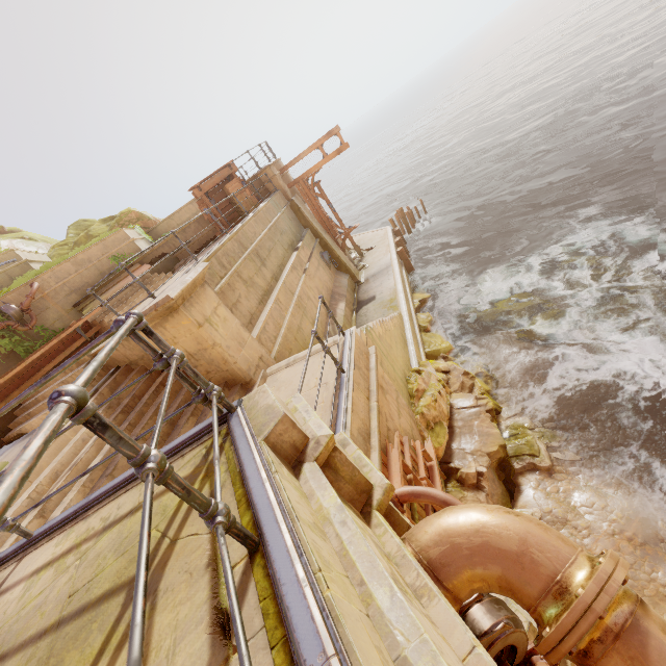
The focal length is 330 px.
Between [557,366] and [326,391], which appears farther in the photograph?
[557,366]

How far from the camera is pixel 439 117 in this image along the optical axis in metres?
65.6

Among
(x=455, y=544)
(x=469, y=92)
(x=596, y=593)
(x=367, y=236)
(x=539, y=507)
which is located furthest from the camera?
(x=469, y=92)

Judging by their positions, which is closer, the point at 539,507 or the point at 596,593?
the point at 596,593

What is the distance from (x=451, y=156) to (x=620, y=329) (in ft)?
113

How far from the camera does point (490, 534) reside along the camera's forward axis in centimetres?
214

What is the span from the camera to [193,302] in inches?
250

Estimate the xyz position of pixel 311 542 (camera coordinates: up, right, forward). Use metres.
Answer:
(-0.86, -0.09, 1.36)

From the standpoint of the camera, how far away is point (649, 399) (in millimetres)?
7703

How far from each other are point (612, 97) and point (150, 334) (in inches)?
1366

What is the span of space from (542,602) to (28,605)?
10.4 ft

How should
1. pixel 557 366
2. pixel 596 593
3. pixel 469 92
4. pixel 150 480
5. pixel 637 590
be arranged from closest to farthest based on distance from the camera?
pixel 150 480 → pixel 596 593 → pixel 637 590 → pixel 557 366 → pixel 469 92

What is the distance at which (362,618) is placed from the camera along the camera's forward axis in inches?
47.5

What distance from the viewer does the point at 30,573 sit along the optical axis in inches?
96.3

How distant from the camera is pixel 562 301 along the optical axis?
1140 cm

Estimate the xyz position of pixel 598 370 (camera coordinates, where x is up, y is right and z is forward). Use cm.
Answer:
(-100, 700, 877)

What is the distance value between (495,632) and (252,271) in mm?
9456

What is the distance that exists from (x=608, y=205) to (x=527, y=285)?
620 cm

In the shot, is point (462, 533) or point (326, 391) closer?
point (462, 533)

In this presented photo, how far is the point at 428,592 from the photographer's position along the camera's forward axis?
6.00 feet

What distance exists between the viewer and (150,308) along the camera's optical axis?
584 centimetres

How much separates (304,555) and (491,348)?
38.5 feet

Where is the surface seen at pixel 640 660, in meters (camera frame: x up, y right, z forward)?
(-1.60, 1.50, 1.63)
